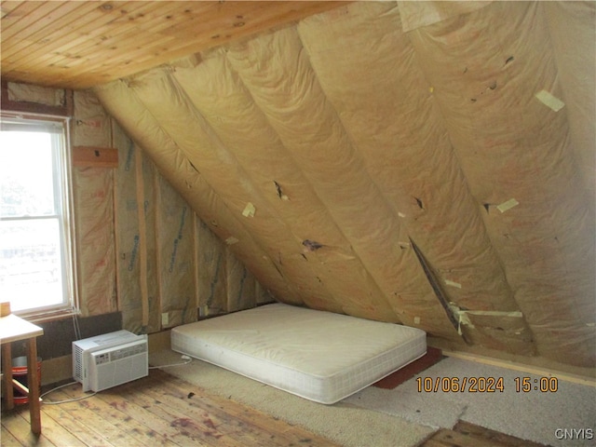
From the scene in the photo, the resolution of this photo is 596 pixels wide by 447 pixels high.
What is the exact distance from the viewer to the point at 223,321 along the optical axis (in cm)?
424

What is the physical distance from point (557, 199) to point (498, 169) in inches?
12.6

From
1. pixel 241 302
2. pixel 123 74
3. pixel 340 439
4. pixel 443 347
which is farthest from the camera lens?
pixel 241 302

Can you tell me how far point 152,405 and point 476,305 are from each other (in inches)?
88.1

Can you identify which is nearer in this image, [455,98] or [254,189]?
[455,98]

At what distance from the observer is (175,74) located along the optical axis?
2908mm

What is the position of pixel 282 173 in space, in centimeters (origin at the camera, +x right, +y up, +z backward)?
(-10, 33, -314)

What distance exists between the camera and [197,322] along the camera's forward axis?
4.27 metres

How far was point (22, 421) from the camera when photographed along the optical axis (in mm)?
2891

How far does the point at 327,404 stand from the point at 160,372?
1392 mm

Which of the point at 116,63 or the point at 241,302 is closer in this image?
the point at 116,63

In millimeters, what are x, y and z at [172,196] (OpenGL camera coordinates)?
(-1097, 241, -4176)

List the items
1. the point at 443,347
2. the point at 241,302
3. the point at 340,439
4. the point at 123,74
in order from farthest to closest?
the point at 241,302, the point at 443,347, the point at 123,74, the point at 340,439

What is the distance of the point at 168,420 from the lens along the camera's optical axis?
2.86 meters

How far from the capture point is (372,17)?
2.01 meters

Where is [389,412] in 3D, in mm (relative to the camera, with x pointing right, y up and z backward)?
(550, -1130, -2857)

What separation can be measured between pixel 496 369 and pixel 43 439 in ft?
9.73

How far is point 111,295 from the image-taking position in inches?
151

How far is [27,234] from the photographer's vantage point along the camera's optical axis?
135 inches

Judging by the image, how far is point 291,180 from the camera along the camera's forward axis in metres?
3.16

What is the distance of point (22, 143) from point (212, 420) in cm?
232

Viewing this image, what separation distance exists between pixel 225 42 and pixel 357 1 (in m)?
0.79

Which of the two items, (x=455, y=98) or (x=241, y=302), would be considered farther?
(x=241, y=302)
